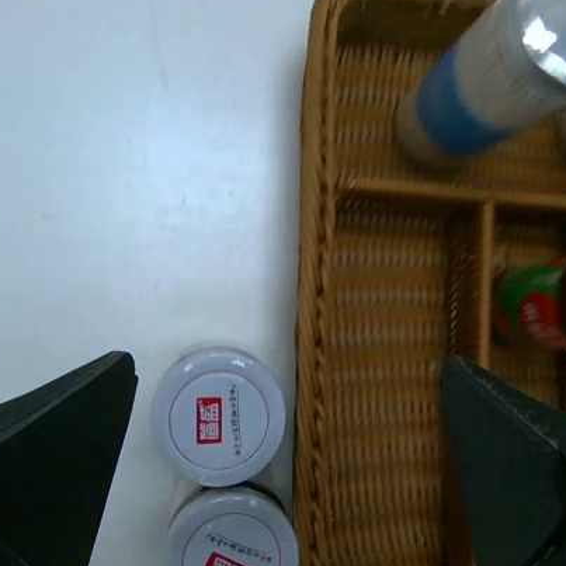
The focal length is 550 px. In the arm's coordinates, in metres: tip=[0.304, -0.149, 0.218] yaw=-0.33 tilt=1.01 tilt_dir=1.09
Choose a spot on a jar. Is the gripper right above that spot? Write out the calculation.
Jar: pixel (219, 409)
Spot straight below the gripper: (242, 367)
Offset right in the picture ≈ -0.010 m
Offset up in the picture ≈ -0.019 m
Picture right, in the arm's axes = (cos(yaw), sin(yaw)) = (cos(-0.33), sin(-0.33)) = (0.946, -0.324)
Picture up, in the arm's axes = (-sin(yaw), cos(yaw)) = (0.324, 0.946)
Move = offset right · picture right + offset up · picture up = -0.010 · (0.946, -0.324) + (-0.019) · (0.324, 0.946) = (-0.016, -0.015) m
Goal = tip + move = (0.304, -0.149) + (-0.016, -0.015) = (0.288, -0.164) m
Length of the move = √((-0.016)² + (-0.015)²) = 0.022 m
Lined up (within 0.02 m)? 0.022 ≥ 0.02, so no
